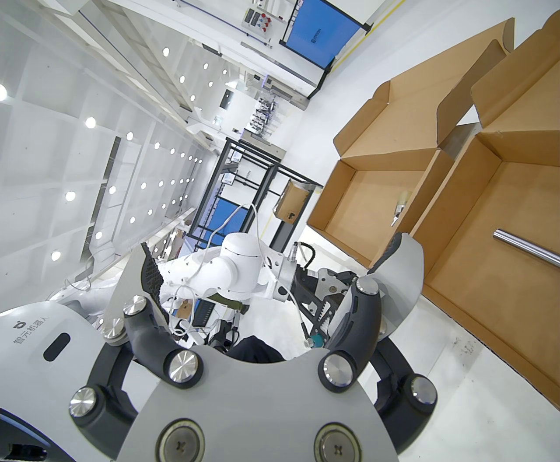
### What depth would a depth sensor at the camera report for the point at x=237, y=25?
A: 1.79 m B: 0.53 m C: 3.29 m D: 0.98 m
C

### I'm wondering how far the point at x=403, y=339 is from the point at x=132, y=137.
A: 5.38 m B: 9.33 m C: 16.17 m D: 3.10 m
A

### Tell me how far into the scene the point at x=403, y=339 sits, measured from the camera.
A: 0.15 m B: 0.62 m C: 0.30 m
C

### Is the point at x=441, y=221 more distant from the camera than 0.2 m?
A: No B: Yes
B

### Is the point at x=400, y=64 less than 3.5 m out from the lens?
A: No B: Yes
B

